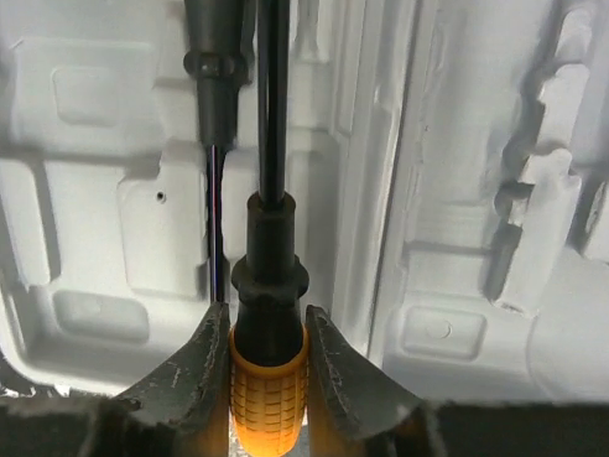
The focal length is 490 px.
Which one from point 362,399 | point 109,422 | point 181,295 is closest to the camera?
point 109,422

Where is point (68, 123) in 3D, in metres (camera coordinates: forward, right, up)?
(0.147, -0.073, 0.032)

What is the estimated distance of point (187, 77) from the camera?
0.447 ft

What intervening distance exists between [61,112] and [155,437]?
129 mm

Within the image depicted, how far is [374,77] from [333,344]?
0.063m

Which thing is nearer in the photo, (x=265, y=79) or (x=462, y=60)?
(x=265, y=79)

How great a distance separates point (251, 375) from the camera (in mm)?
119

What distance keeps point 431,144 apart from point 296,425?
8.7 cm

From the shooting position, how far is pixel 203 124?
130 millimetres

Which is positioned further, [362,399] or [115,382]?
[115,382]

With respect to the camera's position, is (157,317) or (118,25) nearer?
(118,25)

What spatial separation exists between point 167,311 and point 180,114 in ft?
0.225

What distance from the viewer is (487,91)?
131 millimetres

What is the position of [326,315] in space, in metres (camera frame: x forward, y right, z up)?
(0.132, 0.006, -0.024)

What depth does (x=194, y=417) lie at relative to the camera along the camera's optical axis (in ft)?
0.229

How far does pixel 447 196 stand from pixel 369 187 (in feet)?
0.092

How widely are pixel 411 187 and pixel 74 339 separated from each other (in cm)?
13.1

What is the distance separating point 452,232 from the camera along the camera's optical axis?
0.146 metres

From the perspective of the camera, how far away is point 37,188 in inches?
5.86

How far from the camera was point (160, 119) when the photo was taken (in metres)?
0.142

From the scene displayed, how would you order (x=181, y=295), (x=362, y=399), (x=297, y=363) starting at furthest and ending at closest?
(x=181, y=295)
(x=297, y=363)
(x=362, y=399)

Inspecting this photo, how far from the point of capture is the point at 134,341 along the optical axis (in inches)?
6.81

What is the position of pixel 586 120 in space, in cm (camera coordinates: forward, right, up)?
(12.7, 7.1, 2.7)
